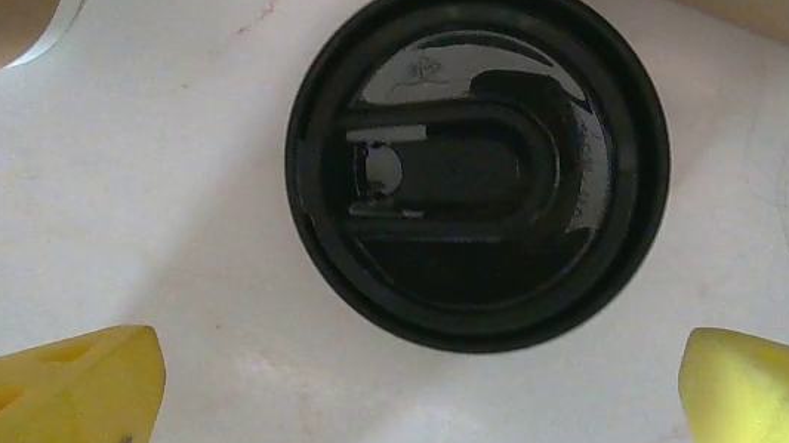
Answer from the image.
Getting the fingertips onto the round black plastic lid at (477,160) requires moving 0.012m to the right, 0.011m up and 0.047m forward.
